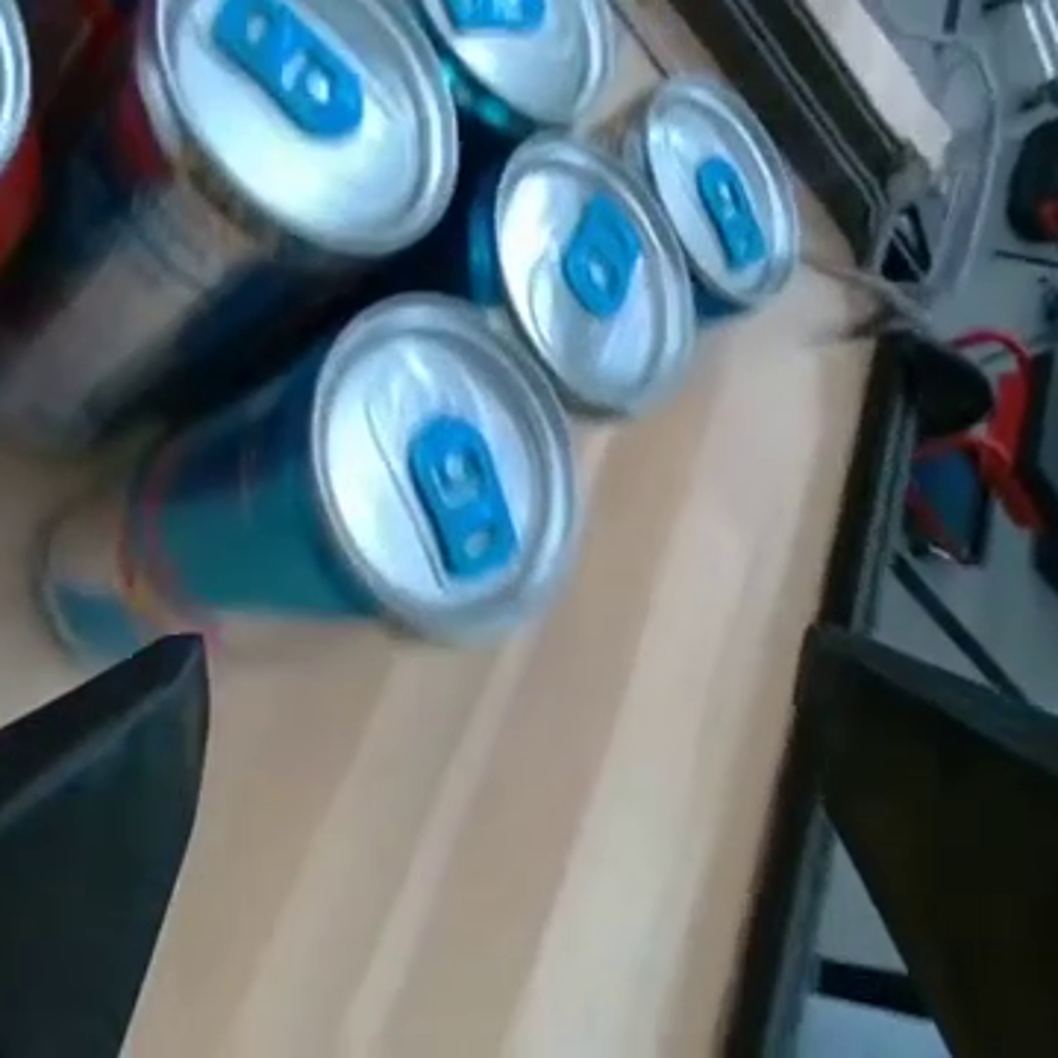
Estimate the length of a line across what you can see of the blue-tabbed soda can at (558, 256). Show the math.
Actual size: about 5.4 cm
Edges: (473, 188), (689, 360)
Size in pixels = sqrt((689 - 473)^2 + (360 - 188)^2) = 276 px
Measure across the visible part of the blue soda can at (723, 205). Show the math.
Actual size: about 5.2 cm
Edges: (657, 90), (775, 296)
Size in pixels = sqrt((775 - 657)^2 + (296 - 90)^2) = 237 px
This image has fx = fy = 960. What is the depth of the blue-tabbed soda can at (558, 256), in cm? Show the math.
Distance = focal length * actual size / size in pixels = 960 * 5.4 / 276 = 18.8 cm
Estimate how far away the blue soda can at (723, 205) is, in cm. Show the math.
Distance = focal length * actual size / size in pixels = 960 * 5.2 / 237 = 21.1 cm
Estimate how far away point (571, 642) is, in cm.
34.5
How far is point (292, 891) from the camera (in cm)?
26.2
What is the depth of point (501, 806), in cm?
31.2
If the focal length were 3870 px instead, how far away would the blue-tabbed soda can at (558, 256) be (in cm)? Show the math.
Distance = focal length * actual size / size in pixels = 3870 * 5.4 / 276 = 75.7 cm
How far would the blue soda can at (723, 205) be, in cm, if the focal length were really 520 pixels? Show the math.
Distance = focal length * actual size / size in pixels = 520 * 5.2 / 237 = 11.4 cm
